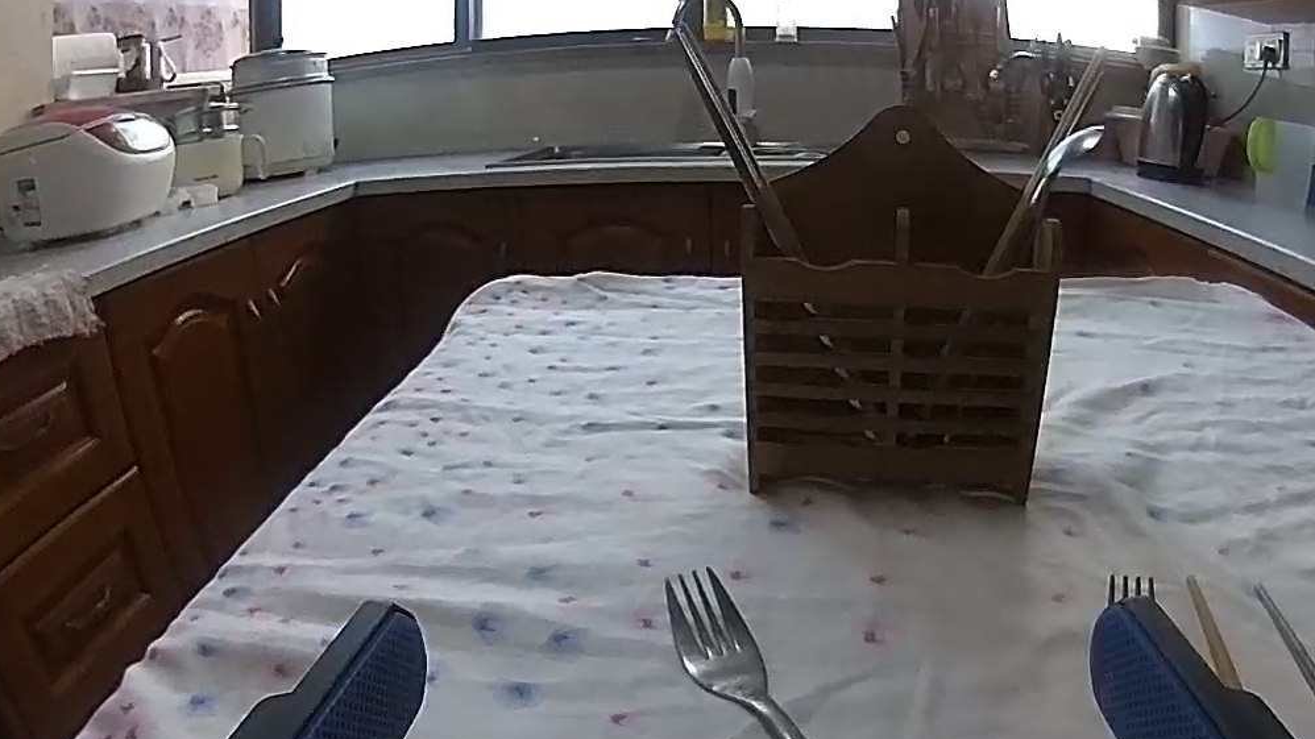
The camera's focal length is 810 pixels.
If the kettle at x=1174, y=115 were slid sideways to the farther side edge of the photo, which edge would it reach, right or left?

left

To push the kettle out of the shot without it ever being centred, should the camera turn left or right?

left

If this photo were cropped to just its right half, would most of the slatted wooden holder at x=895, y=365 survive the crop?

yes

